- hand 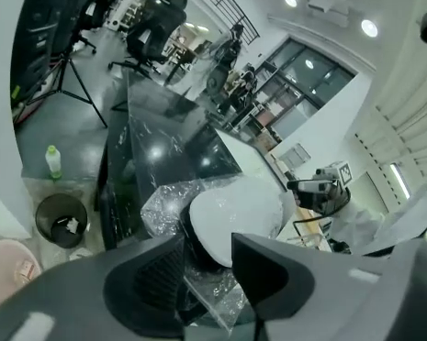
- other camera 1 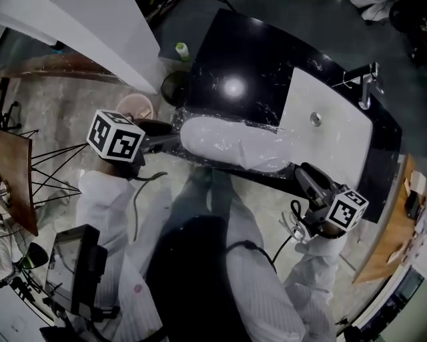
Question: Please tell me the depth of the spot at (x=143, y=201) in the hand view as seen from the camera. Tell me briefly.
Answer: Around 13 cm.

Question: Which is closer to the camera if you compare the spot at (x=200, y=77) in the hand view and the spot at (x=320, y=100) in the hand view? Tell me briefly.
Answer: I'd say the spot at (x=200, y=77) in the hand view.

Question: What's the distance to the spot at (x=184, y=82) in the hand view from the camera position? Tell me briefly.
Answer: Roughly 194 cm from the viewpoint.

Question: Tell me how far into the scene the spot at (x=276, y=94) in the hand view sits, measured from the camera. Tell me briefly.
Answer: Somewhere near 491 cm.

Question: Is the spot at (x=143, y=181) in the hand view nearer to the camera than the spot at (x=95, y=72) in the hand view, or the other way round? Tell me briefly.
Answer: Going with the spot at (x=143, y=181) in the hand view.

